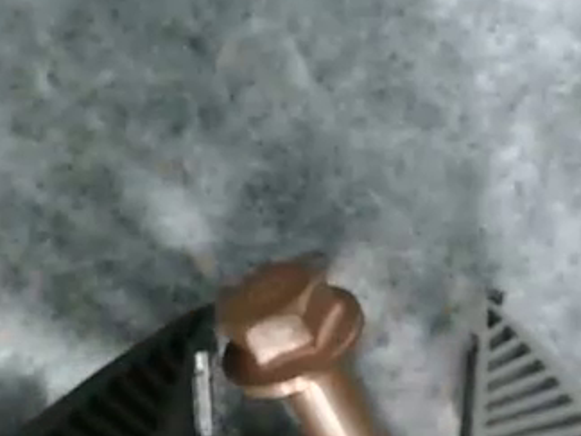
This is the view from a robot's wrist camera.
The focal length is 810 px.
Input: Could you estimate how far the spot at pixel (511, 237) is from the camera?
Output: About 121 mm.
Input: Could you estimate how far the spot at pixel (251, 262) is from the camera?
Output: About 114 mm.
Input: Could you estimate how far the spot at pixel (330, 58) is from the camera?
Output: About 107 mm.
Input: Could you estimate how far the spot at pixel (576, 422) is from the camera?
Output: About 98 mm.
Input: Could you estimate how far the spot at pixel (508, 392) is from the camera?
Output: About 105 mm.
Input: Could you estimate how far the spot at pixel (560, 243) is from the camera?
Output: About 123 mm.
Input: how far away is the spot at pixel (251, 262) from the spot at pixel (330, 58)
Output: About 30 mm.
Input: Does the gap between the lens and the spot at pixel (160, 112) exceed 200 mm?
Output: No.
